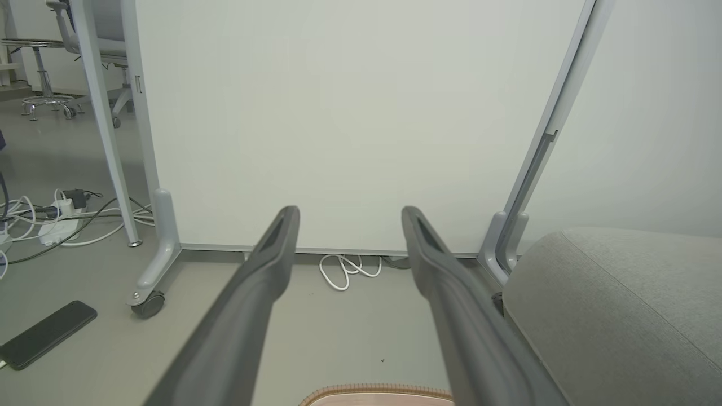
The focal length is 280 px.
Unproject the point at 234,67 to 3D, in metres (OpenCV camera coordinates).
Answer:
(-0.269, -0.269, 0.578)

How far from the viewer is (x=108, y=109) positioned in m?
0.70

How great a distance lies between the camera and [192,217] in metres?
0.72

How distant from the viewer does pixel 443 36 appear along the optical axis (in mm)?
600

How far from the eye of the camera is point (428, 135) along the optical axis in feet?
2.30

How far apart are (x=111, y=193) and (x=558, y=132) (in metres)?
1.57

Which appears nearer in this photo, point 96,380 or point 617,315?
point 617,315

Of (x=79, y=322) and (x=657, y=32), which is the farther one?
(x=657, y=32)

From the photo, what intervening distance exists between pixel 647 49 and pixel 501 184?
1.604 ft

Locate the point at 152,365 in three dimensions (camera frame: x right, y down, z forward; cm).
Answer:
(-41.9, 34.6, 53.0)

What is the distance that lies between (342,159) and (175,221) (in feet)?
1.56

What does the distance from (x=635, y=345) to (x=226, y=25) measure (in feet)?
2.90

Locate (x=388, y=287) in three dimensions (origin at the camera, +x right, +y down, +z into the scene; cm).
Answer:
(8.3, 28.0, 82.3)

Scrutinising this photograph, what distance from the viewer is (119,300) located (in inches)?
25.65

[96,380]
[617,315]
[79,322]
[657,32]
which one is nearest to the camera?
[617,315]

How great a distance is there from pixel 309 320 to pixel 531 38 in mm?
856

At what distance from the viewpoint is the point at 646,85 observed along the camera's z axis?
0.70 m

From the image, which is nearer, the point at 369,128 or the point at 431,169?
the point at 369,128

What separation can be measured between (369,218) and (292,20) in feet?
1.69

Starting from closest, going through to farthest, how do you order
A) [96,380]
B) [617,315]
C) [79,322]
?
1. [617,315]
2. [96,380]
3. [79,322]

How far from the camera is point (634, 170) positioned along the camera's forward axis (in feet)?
2.70

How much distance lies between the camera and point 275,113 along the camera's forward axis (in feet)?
2.07

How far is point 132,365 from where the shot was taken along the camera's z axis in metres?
0.52
